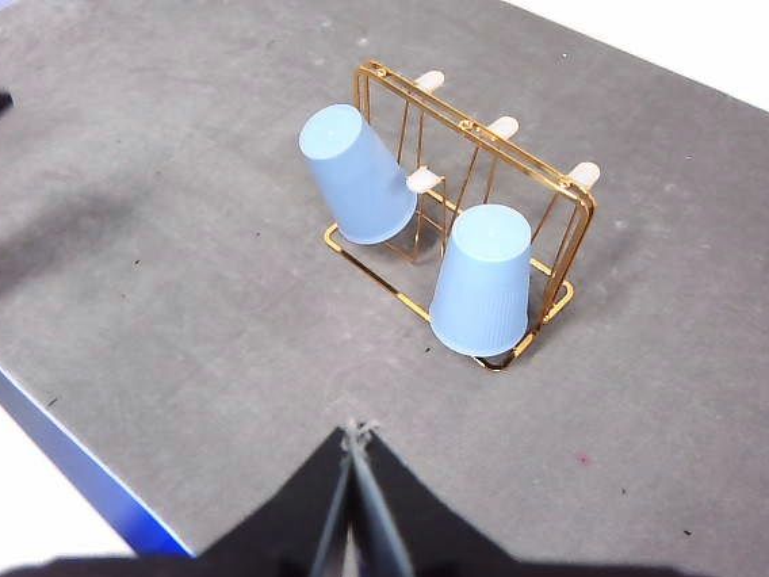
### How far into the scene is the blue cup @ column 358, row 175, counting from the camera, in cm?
I'd say 46.3 centimetres.

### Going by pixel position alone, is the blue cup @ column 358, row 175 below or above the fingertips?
In the frame, the blue cup @ column 358, row 175 is above the fingertips.

